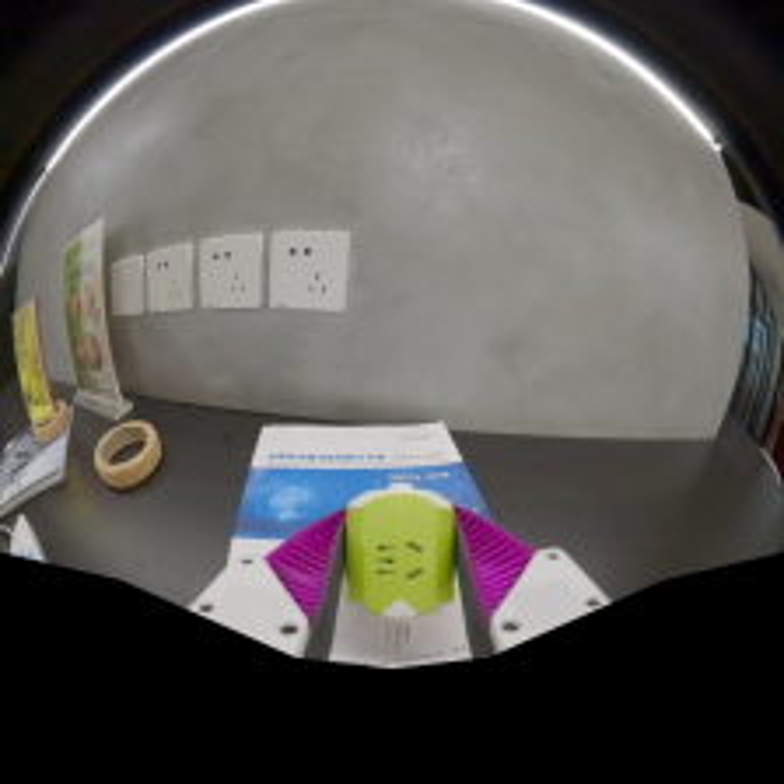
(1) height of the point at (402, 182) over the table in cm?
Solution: Approximately 29.1 cm
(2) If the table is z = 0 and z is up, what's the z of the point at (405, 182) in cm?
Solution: Approximately 29.2 cm
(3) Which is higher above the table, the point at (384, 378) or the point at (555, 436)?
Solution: The point at (384, 378)
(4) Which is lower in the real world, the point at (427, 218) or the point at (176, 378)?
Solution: The point at (176, 378)
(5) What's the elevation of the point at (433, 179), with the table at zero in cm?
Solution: Approximately 29.9 cm
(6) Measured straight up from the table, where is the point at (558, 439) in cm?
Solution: Approximately 0.0 cm
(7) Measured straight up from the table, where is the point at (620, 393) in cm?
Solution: Approximately 7.9 cm
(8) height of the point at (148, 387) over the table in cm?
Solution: Approximately 2.0 cm
